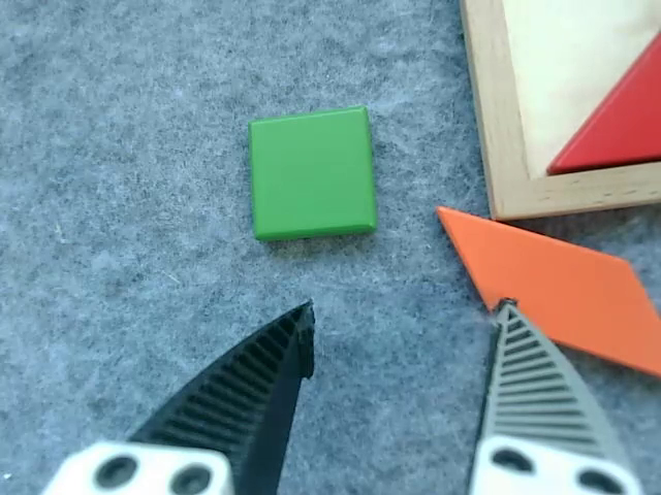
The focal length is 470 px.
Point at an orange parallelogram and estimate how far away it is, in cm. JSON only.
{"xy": [562, 289], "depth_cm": 11.7}
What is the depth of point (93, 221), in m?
0.147
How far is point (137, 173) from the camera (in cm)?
14.6
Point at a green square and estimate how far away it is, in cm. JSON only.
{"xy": [311, 172], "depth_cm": 12.9}
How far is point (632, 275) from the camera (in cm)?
11.5
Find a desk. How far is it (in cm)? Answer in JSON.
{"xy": [125, 258], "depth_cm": 14.4}
